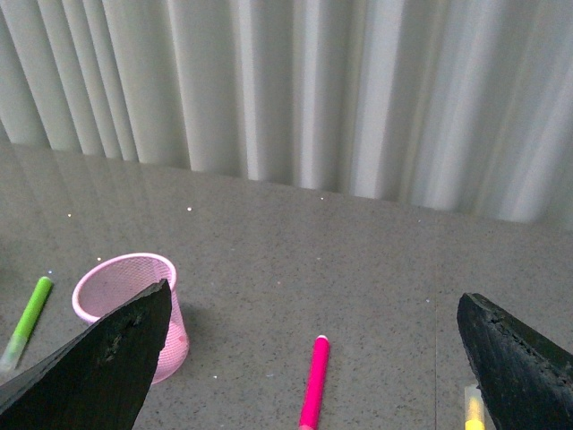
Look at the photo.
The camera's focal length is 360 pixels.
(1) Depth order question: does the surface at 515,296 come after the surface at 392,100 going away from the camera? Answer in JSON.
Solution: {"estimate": false}
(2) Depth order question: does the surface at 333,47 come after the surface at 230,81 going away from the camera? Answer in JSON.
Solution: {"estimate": false}
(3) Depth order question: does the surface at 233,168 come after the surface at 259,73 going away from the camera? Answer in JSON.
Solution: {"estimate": true}
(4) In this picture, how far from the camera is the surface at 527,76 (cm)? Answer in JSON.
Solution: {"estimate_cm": 52.9}
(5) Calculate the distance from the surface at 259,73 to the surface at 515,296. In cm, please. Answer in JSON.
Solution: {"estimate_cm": 52.1}
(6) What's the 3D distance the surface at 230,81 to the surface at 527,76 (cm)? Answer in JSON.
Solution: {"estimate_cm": 49.5}
